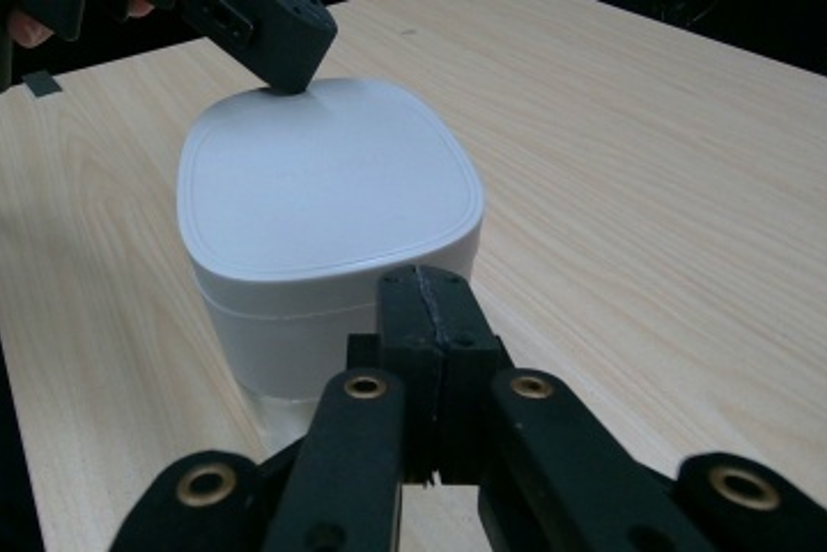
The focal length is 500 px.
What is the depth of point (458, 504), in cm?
18.1
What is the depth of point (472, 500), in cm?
18.2
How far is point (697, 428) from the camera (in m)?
0.20
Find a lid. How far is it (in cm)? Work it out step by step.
Pixel: (329, 180)
Endpoints: (180, 216), (474, 174)
Apparent size = sqrt((474 - 180)^2 + (216 - 174)^2) = 297 px
Real size: about 7.1 cm
Depth = focal length * real size / apparent size = 500 * 7.1 / 297 = 12.0 cm
